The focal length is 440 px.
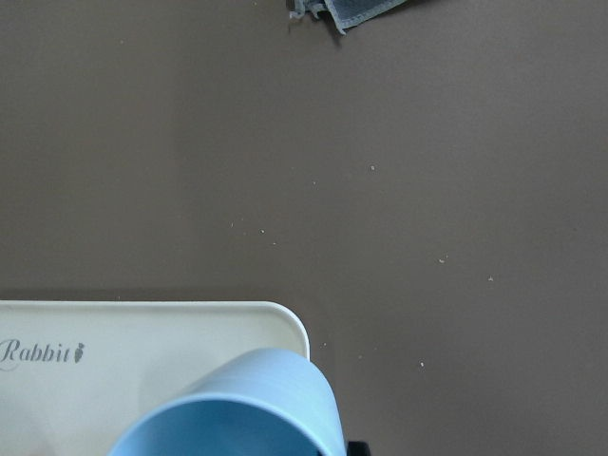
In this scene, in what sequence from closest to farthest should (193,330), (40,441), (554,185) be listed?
(554,185)
(193,330)
(40,441)

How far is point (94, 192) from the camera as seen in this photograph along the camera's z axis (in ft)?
1.19

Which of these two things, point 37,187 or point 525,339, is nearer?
point 525,339

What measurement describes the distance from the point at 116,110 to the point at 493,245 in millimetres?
310

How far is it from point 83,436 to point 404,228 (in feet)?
1.03

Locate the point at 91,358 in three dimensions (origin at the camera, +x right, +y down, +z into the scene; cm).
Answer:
(-17.6, 10.9, 36.2)

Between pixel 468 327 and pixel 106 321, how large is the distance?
0.28 m

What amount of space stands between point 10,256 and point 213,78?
0.759 feet

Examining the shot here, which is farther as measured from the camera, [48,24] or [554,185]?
[48,24]

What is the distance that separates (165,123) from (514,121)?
262mm

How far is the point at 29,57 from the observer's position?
368 millimetres

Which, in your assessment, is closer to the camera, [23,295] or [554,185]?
[554,185]

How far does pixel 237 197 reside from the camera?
342mm

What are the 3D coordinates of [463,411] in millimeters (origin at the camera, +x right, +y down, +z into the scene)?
(115, 134, 318)

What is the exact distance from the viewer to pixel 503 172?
12.24 inches

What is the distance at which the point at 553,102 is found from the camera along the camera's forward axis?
1.000 feet

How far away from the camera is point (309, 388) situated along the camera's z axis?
18.0 centimetres

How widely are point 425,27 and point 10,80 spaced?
342 millimetres

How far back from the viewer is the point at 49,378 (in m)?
0.37

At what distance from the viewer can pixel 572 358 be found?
30.6 cm

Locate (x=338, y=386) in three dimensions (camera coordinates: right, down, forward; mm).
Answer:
(25, 121, 332)

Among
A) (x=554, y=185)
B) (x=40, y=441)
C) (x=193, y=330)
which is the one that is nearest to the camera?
(x=554, y=185)

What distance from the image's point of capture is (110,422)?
1.183 ft
